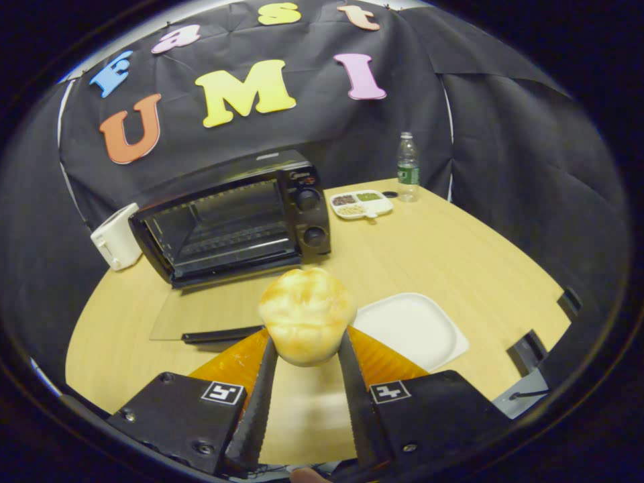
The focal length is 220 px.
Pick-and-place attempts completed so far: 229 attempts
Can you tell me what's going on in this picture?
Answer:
A gripper holds a bread-like item over a light wood table with a toaster oven, a white plate, a mug, a divided dish and a bottle, in front of a black backdrop with colorful letters.
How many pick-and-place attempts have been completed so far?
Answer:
229 attempts have been completed so far.
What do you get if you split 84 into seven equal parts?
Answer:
12 in each part
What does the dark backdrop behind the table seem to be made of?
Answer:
Black fabric
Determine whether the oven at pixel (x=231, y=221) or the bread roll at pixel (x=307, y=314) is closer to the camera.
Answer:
I'd say the bread roll.
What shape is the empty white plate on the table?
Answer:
It is roughly square with rounded corners.
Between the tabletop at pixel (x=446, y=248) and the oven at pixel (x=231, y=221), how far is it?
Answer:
I'd say 0.502 m.
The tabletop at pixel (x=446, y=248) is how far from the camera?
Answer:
0.392 m or so.
